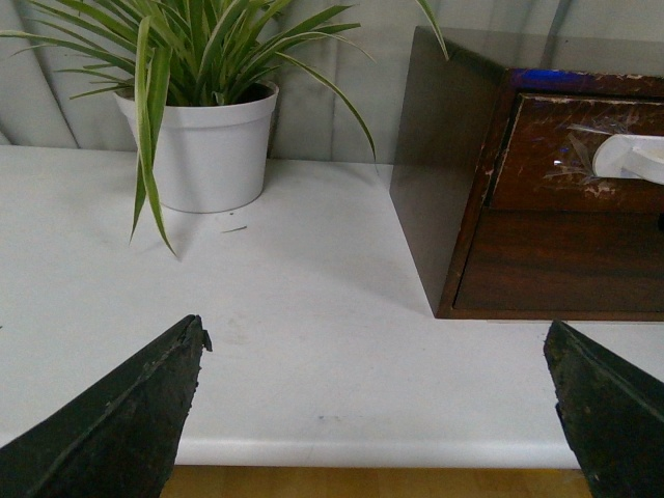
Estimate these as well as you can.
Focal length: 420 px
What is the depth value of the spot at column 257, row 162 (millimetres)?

503 mm

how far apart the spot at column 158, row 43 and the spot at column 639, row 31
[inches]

22.9 in

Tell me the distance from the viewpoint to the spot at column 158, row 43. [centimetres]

39.9 cm

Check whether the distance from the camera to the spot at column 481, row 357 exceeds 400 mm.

no

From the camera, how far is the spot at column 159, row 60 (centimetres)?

37.5 cm

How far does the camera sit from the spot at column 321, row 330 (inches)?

13.6 in

